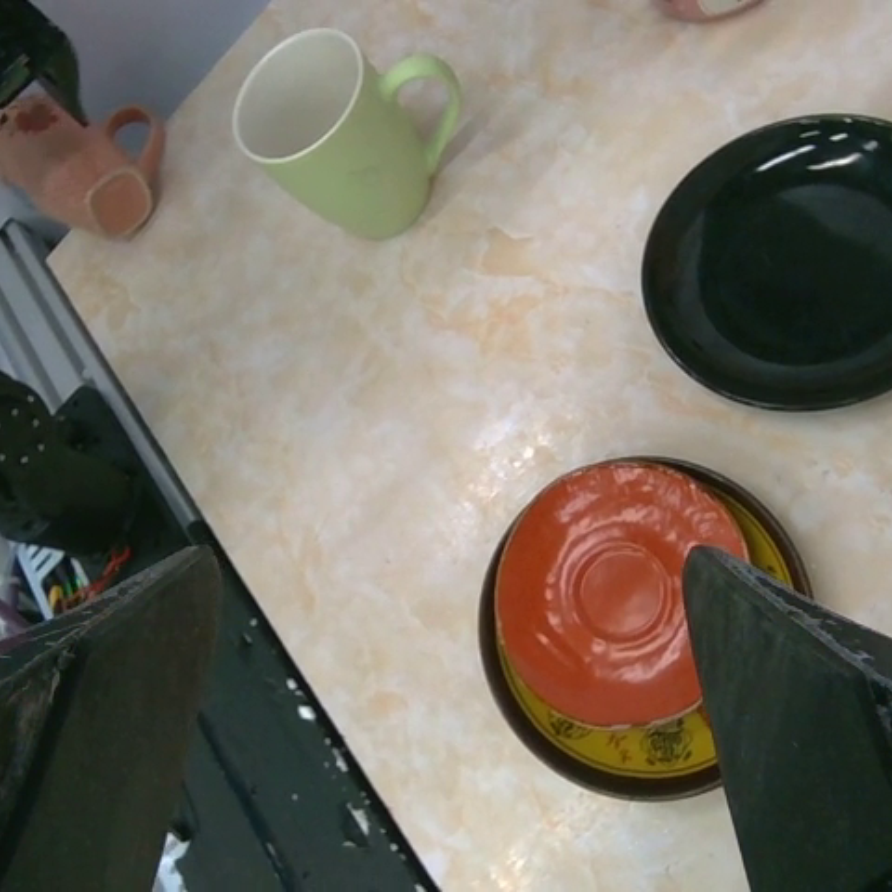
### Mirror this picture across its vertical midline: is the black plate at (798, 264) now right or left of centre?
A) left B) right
A

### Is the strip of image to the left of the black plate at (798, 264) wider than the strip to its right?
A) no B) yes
B

